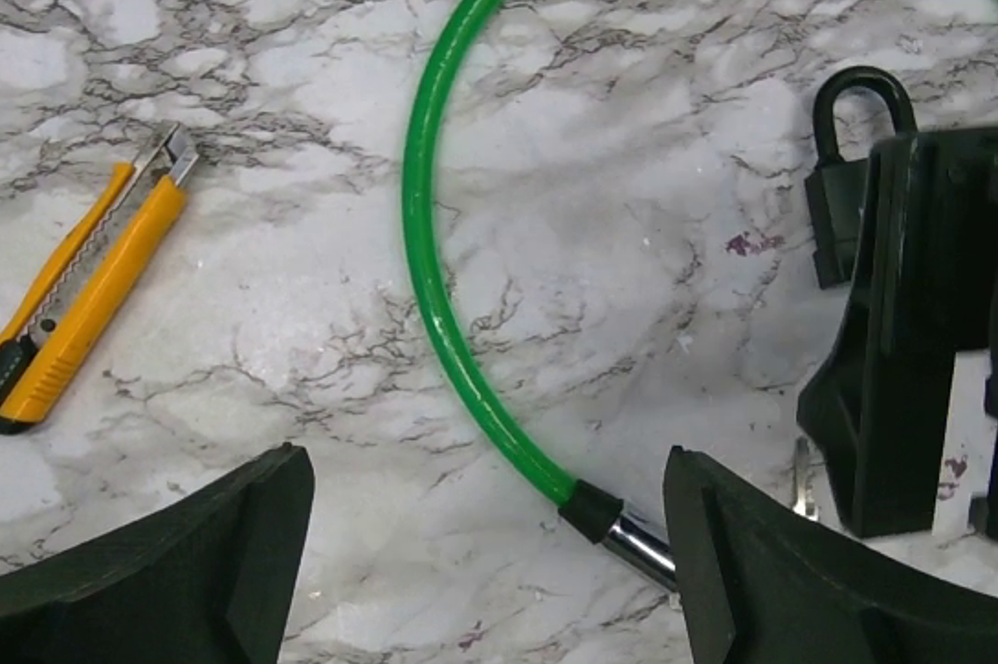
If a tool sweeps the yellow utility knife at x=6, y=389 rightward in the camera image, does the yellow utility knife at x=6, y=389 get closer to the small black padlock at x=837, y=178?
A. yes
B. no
A

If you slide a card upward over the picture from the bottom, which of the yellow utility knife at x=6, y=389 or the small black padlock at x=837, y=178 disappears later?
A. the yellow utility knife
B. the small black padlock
B

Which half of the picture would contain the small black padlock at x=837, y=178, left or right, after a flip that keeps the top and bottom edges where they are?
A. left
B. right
A

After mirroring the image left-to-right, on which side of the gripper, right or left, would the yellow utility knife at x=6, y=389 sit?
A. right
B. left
A

